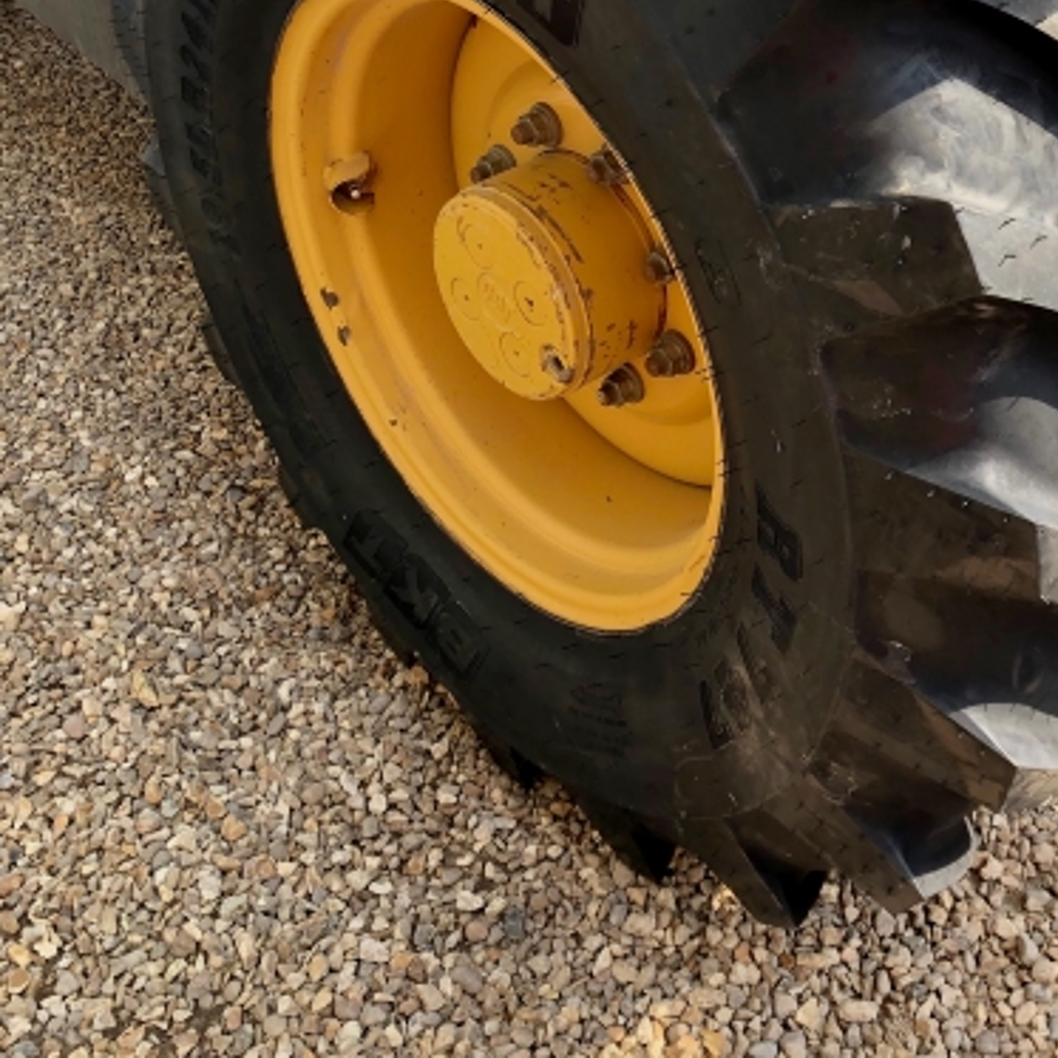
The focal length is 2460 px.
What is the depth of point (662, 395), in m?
2.40
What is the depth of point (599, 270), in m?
2.21
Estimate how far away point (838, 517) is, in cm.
196.2
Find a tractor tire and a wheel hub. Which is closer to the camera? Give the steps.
Tractor tire: pixel (809, 177), depth ≈ 186.7 cm
Wheel hub: pixel (546, 276), depth ≈ 221.0 cm
Depths: 186.7 < 221.0
Closer: tractor tire
